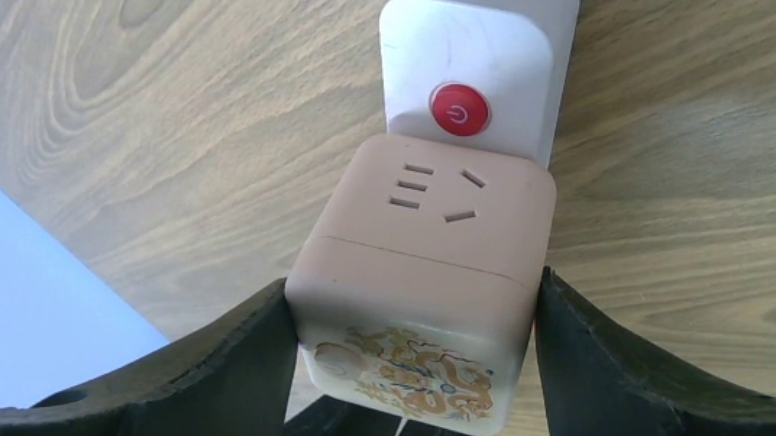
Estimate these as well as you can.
If fog creeps into the image from the bottom edge, which of the beige cube adapter or the plug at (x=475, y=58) is swallowed first?
the beige cube adapter

If a printer prints this photo starting from its top edge, which of the plug or the beige cube adapter gets printed first?
the plug

